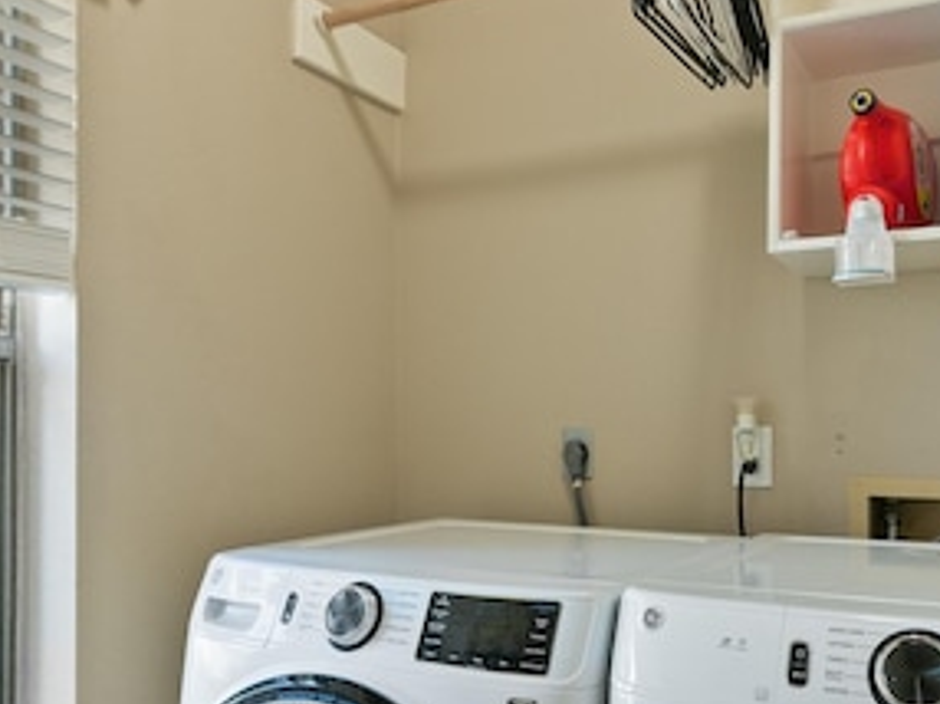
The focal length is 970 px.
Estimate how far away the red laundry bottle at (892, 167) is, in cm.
150.6
